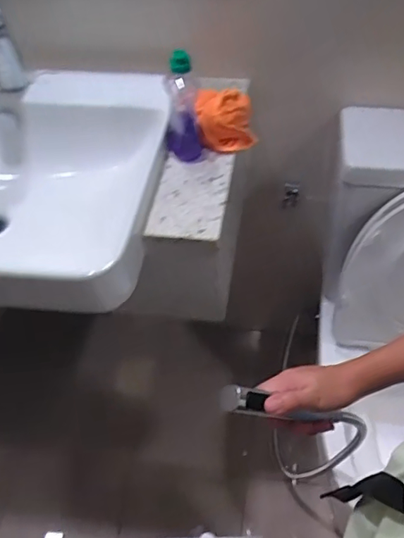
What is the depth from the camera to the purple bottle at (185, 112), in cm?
75.1
